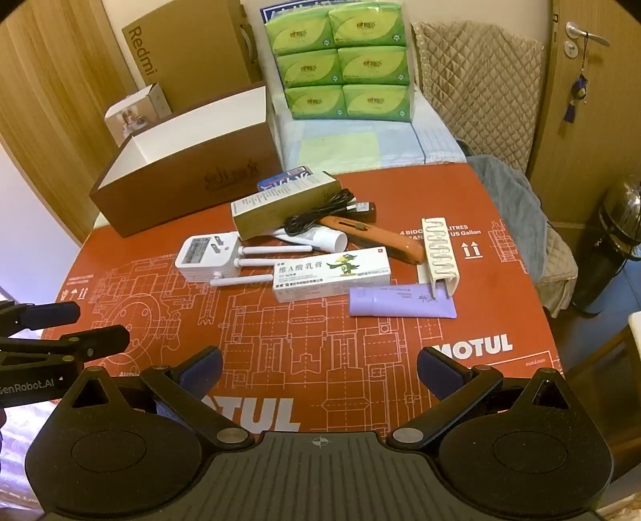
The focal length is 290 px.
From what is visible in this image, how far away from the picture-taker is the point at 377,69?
1.480 ft

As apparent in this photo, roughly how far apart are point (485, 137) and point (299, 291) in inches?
31.52

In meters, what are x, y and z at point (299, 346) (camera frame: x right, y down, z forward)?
(-0.021, 0.071, 0.301)

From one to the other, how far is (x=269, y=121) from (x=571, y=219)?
1214 millimetres

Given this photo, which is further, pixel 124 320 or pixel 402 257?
pixel 124 320

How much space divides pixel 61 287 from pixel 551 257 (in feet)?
3.89

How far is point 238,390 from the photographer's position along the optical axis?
0.28 meters

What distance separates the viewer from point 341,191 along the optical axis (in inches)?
14.32

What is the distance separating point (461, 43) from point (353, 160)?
52.0cm

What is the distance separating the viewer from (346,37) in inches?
16.15

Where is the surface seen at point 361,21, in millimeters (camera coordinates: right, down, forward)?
(74, -444, 377)

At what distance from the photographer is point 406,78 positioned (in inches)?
17.64

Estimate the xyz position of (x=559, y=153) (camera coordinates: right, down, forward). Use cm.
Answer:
(79.5, -40.9, 69.0)

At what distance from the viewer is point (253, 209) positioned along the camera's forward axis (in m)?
0.35

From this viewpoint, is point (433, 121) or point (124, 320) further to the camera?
point (433, 121)

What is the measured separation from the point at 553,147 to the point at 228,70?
0.99 m

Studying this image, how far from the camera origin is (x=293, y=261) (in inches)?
13.18

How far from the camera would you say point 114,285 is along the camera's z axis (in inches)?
16.27

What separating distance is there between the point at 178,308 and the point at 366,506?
14.77 inches

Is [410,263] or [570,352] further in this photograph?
[570,352]

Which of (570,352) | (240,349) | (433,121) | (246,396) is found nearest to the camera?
(246,396)

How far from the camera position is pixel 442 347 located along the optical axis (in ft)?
0.88

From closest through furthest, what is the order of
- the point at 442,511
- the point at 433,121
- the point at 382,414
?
the point at 442,511 → the point at 382,414 → the point at 433,121
